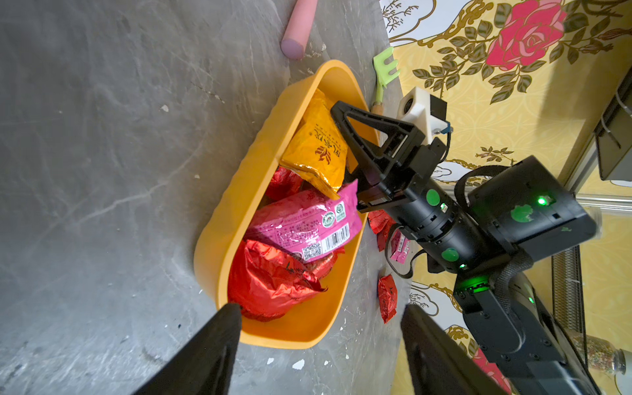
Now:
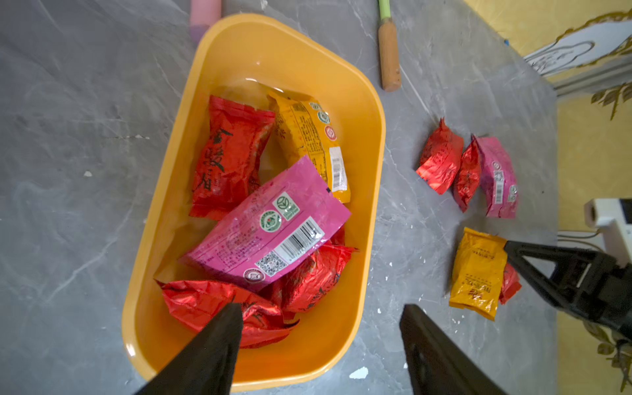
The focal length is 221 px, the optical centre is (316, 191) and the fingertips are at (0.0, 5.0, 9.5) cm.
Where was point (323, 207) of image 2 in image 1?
[354, 219]
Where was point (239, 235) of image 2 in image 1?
[301, 224]
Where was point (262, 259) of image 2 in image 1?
[309, 246]
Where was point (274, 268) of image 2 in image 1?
[312, 254]
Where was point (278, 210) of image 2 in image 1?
[335, 213]
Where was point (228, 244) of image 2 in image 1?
[292, 228]
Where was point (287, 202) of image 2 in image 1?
[341, 209]
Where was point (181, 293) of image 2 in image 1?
[252, 254]
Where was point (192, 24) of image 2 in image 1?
[291, 37]
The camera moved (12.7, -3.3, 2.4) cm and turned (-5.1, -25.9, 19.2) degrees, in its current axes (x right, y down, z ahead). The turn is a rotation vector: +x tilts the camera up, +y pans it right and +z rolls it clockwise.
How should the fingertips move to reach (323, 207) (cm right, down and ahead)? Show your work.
In image 1: (354, 219)
Lens distortion: small
Without the rotation = (354, 219) rotated by (5.1, 25.9, -19.2) degrees = (478, 167)
Disparity in x = 478 - 323 = 155 px
Pixels from centre = 478 - 316 = 162 px
Depth = (focal length × move right - pixels from centre × move ahead) / disparity = (221 × 12.7 - 162 × 2.4) / 155 = (2806.7 - 388.8) / 155 = 2417.9 / 155 = 15.6 cm
Right of the camera = (x - centre x) × depth / focal length = (323 - 316) × 15.6 / 221 = 0.5 cm
Down from the camera = (y - centre y) × depth / focal length = (207 - 191) × 15.6 / 221 = 1.1 cm
Offset = (right, down, depth) - fingertips = (0.5, 1.1, 15.6) - (0.0, 5.0, 9.5) = (0.5, -3.9, 6.1) cm
Is that point where the fingertips would close? no
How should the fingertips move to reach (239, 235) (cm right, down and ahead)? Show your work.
In image 1: (301, 224)
Lens distortion: small
Without the rotation = (301, 224) rotated by (5.1, 25.9, -19.2) degrees = (413, 192)
Disparity in x = 413 - 239 = 174 px
Pixels from centre = 413 - 316 = 97 px
Depth = (focal length × move right - pixels from centre × move ahead) / disparity = (221 × 12.7 - 97 × 2.4) / 174 = (2806.7 - 232.8) / 174 = 2573.9 / 174 = 14.8 cm
Right of the camera ≈ -5.2 cm
Down from the camera ≈ 2.8 cm
Offset = (right, down, depth) - fingertips = (-5.2, 2.8, 14.8) - (0.0, 5.0, 9.5) = (-5.2, -2.2, 5.3) cm
Is that point where the fingertips would close? no
